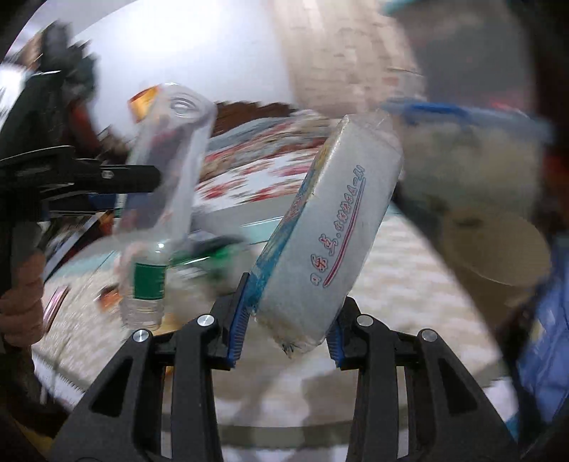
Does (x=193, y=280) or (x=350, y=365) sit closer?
(x=350, y=365)

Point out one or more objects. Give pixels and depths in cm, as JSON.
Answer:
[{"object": "green can", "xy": [217, 256], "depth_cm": 22.4}, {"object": "patterned table", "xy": [391, 284], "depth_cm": 21.4}, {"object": "white tissue pack", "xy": [327, 235], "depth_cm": 8.1}]

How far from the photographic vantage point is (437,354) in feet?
0.165

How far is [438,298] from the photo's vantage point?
172 mm

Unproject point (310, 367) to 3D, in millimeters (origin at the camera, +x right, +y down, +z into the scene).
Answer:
(22, 118, 158)

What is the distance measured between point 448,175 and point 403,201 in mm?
217

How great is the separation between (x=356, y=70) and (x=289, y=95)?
1.223m

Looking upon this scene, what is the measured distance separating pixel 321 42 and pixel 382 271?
1.937 meters

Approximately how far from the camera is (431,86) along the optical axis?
1.169 ft

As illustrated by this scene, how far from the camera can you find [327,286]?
0.078 meters

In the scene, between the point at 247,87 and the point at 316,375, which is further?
the point at 247,87

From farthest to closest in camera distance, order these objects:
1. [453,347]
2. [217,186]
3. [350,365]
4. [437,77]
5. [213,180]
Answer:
[213,180] → [217,186] → [437,77] → [453,347] → [350,365]

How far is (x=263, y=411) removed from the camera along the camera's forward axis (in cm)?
12.8

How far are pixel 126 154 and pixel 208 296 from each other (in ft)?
7.718

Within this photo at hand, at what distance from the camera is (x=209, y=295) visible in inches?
8.30

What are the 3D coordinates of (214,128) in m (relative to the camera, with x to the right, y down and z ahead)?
(-0.753, -1.077, 2.111)

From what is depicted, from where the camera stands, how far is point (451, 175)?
366 mm

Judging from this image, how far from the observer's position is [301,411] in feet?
0.404
